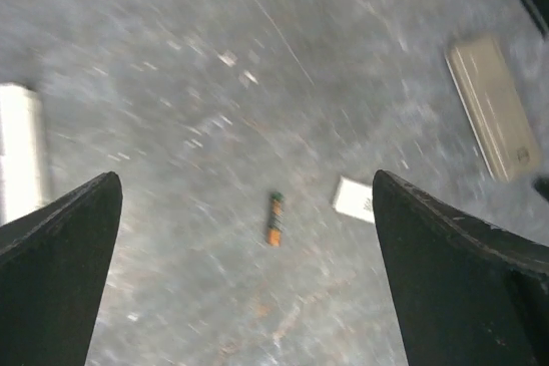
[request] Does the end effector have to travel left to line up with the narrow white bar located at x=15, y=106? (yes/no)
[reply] yes
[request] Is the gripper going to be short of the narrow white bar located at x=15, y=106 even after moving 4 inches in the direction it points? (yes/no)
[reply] yes
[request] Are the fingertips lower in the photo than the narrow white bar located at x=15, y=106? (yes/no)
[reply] yes
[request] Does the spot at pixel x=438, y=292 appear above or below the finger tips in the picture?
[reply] below
